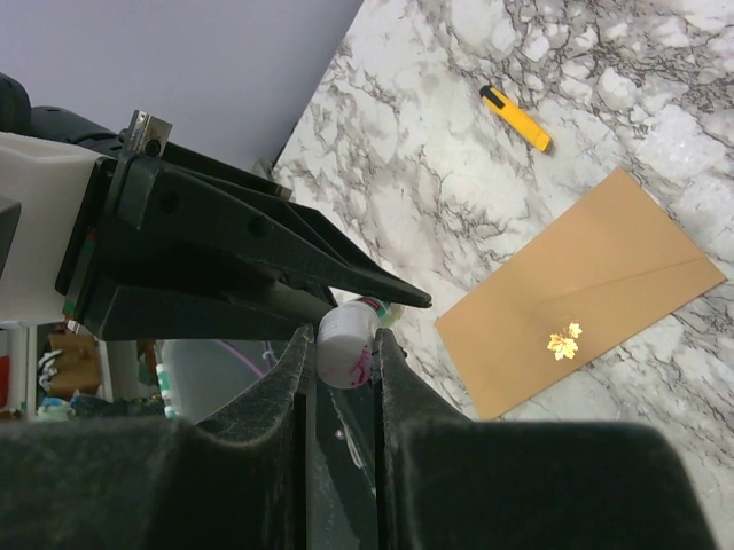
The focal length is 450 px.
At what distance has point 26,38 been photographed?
0.522 metres

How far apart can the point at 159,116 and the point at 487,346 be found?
1.860 feet

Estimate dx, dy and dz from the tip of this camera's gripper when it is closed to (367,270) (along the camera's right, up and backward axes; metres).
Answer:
(0.005, 0.023, -0.049)

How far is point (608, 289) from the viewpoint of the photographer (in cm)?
34.3

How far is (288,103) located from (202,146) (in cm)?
15.4

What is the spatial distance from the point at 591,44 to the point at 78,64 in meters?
0.592

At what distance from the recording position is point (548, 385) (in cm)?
37.1

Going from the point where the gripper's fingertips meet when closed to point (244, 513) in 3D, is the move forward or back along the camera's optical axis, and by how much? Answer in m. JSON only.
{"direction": "back", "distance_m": 0.095}

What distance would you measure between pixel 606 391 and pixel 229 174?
310mm

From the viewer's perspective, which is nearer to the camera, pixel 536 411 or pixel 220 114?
pixel 536 411

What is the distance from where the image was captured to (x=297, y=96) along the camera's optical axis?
0.718 m

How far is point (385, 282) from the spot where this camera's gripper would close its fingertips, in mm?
43

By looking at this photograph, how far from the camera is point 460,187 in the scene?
18.00 inches

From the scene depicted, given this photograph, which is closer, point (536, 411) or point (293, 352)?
point (293, 352)

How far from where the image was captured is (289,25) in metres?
0.633

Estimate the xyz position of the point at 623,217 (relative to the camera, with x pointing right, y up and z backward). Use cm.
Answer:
(19.2, 4.7, -33.9)

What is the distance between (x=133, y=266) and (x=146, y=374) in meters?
2.448

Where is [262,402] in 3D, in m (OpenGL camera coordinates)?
(-0.020, -0.024, -0.085)

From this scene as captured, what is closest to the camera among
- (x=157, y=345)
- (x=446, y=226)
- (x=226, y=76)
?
(x=446, y=226)

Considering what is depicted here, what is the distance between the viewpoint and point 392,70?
1.799 feet

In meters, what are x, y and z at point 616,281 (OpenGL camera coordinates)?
(0.187, -0.002, -0.340)

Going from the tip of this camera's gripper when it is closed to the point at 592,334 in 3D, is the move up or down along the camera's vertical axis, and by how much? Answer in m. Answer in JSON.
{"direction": "down", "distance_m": 0.024}

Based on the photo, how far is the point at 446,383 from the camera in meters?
0.451

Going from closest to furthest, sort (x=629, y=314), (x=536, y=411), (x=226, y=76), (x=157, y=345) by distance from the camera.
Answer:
(x=629, y=314) → (x=536, y=411) → (x=226, y=76) → (x=157, y=345)

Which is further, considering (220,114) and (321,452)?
(220,114)

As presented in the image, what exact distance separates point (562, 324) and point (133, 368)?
94.91 inches

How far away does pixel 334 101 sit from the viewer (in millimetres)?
634
